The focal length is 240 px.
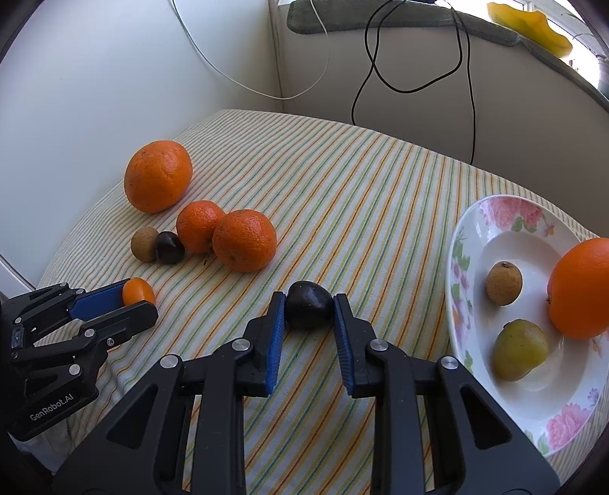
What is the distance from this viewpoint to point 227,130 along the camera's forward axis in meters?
0.27

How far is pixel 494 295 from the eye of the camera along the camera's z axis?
9.9 cm

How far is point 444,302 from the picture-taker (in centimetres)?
11.8

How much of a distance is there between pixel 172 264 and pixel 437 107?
433 mm

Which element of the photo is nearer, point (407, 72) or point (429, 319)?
point (429, 319)

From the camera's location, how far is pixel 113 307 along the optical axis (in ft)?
0.39

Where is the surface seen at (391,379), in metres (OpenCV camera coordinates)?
(0.026, 0.040, 0.060)

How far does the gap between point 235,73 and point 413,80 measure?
31.2 centimetres

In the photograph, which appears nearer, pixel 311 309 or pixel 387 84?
pixel 311 309

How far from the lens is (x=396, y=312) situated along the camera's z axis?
0.12 meters

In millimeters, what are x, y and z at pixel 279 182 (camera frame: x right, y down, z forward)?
(-21, -55, 194)

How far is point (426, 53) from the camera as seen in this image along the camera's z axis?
237mm

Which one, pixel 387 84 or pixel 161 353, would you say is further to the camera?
pixel 387 84

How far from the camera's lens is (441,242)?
143mm

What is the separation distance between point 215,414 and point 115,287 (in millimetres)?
130

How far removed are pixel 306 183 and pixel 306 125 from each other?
113mm

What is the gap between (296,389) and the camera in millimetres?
98

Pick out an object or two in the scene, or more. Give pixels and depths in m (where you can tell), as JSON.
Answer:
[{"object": "flowered plate", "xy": [474, 224], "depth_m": 0.113}, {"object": "brown longan", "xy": [503, 283], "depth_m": 0.094}, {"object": "dark plum", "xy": [308, 310], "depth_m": 0.109}, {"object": "yellow-green fruit", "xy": [520, 350]}, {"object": "striped cloth", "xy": [363, 182], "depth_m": 0.184}]
